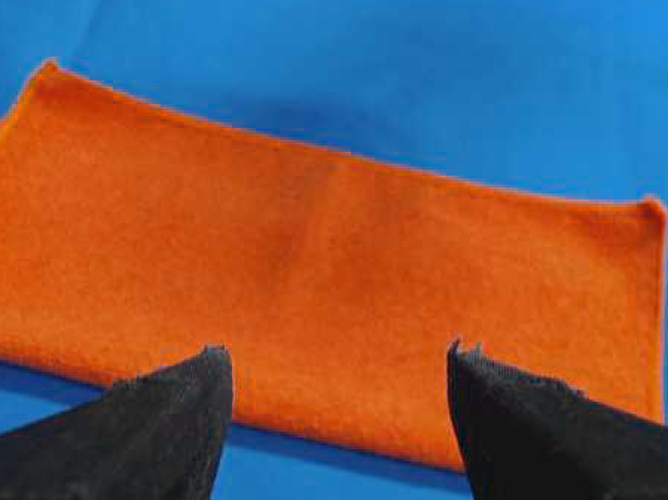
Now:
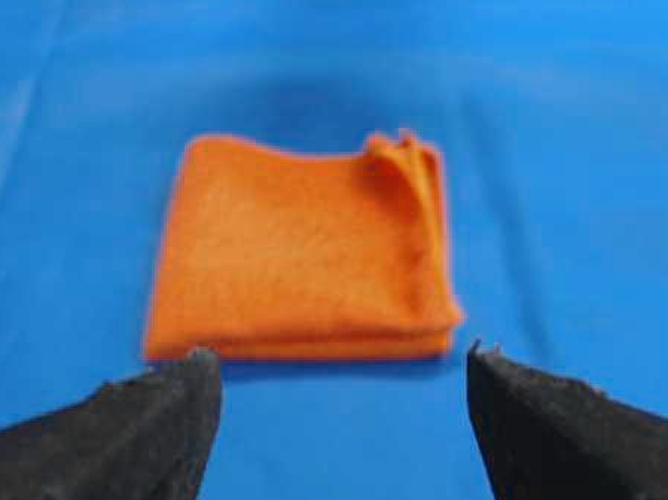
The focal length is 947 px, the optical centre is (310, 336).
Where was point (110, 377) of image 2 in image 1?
hidden
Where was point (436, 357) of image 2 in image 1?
hidden
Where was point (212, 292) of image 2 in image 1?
[284, 339]
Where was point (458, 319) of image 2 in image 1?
hidden
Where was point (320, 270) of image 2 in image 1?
[423, 332]
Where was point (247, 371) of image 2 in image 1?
[310, 454]
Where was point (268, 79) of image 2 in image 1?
[392, 38]
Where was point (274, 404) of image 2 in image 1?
out of view
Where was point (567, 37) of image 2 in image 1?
out of view
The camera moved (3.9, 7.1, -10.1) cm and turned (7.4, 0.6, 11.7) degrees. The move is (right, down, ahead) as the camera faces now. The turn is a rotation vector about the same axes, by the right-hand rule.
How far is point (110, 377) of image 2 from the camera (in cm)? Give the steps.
In image 1: hidden, so can't triangulate
Estimated depth ≈ 43.6 cm
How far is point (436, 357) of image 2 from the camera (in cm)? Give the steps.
In image 1: hidden, so can't triangulate
Estimated depth ≈ 44.0 cm
